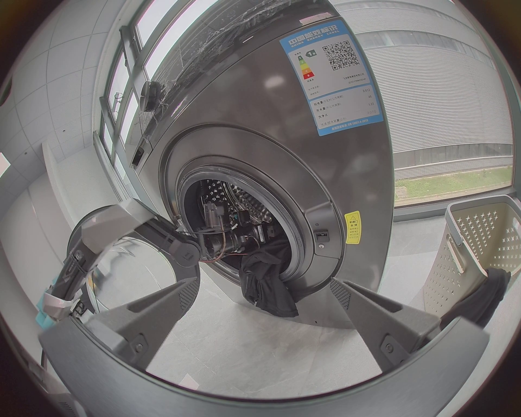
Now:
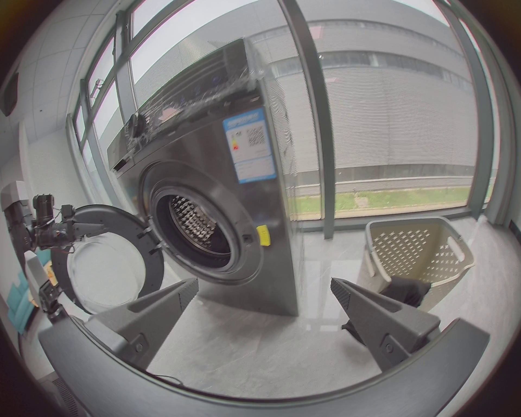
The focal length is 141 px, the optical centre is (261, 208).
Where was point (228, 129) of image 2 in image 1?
[291, 50]
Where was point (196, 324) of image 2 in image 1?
[237, 336]
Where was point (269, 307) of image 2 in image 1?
[328, 320]
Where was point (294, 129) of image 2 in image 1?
hidden
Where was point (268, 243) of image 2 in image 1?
[358, 240]
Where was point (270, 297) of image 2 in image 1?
[335, 310]
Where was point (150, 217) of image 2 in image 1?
[179, 216]
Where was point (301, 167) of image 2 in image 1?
hidden
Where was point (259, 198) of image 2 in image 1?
[354, 160]
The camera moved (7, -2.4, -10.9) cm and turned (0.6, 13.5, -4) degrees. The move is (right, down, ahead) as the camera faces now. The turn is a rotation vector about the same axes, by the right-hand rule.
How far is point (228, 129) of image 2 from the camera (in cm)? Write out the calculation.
Match in image 1: (291, 50)
Lens distortion: too large to triangulate
Depth ~ 20.4 cm
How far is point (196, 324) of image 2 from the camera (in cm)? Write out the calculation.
Match in image 1: (237, 336)
Lens distortion: too large to triangulate
Depth ~ 53.5 cm
